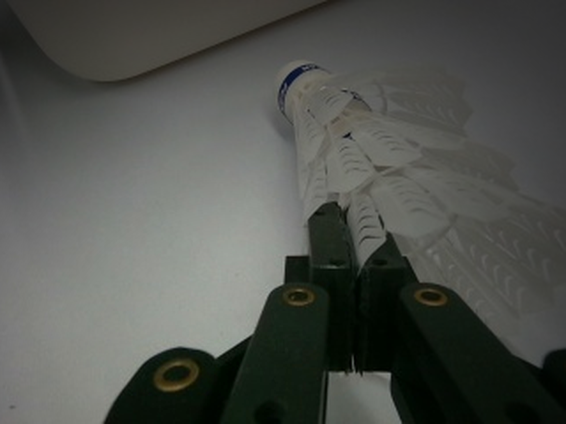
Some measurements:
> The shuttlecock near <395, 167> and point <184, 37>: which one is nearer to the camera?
shuttlecock near <395, 167>
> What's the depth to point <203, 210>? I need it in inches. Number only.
6.0
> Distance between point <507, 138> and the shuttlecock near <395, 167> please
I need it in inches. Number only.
3.8
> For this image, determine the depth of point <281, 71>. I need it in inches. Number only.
6.5
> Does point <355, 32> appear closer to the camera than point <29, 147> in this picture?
No
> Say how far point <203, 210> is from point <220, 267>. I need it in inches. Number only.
1.0
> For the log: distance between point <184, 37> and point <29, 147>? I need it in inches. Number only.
3.4
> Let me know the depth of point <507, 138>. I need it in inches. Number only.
6.3
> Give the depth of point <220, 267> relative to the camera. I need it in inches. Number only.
5.4
